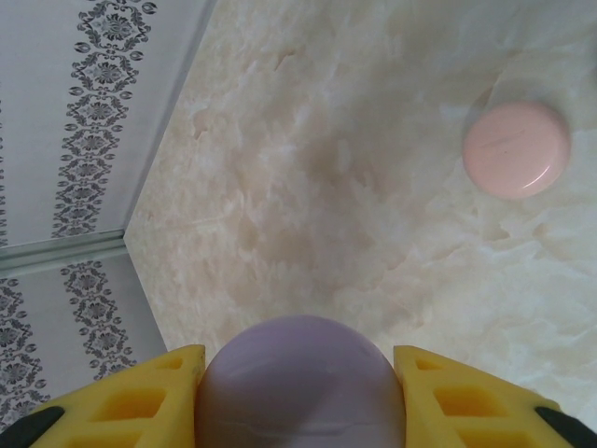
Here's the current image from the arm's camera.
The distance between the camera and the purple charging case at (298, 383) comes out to eight centimetres.
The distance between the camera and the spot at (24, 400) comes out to fifty-five centimetres.
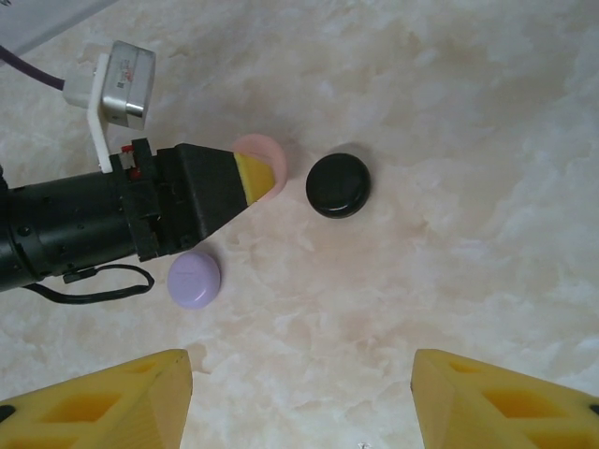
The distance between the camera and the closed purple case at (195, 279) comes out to thirty centimetres.
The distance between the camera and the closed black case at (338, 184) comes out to twenty-seven centimetres.
